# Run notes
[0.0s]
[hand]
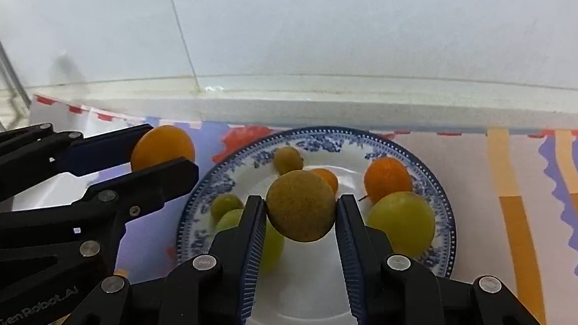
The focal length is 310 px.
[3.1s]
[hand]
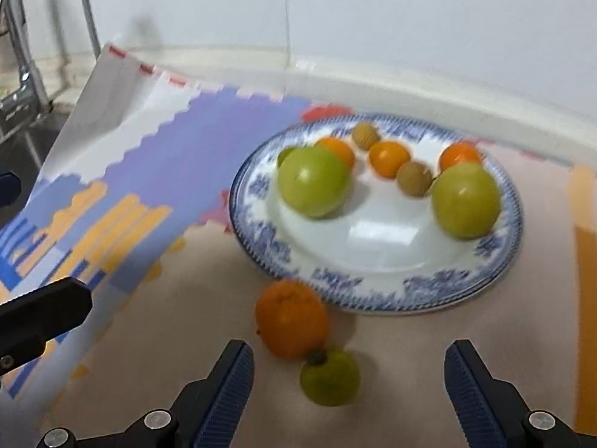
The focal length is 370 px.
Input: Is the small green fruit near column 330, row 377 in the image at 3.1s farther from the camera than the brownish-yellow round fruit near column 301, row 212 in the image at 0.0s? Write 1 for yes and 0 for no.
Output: 1
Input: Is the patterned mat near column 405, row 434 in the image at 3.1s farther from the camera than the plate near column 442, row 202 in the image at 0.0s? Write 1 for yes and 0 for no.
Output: 0
